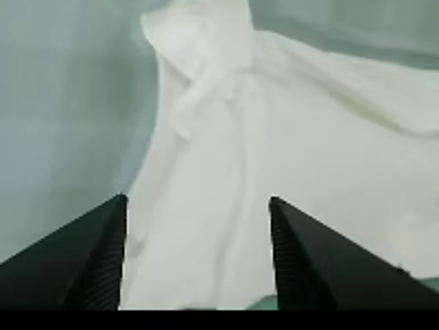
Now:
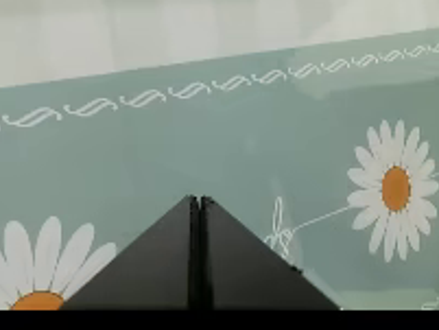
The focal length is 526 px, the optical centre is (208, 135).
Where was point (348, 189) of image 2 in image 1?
out of view
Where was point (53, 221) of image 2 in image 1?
out of view
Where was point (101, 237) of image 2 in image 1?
out of view
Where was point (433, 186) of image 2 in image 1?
out of view
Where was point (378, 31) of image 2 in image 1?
out of view
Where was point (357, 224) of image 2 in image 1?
out of view
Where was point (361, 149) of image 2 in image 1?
out of view
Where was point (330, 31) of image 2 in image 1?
out of view
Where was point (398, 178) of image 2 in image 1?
out of view
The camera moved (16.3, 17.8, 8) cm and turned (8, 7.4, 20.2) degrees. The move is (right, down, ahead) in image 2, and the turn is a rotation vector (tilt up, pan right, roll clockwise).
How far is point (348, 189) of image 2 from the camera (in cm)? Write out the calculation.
In image 1: out of view, so can't triangulate
Estimated depth ≈ 41.8 cm
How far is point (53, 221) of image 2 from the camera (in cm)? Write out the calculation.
In image 1: out of view, so can't triangulate
Estimated depth ≈ 29.3 cm
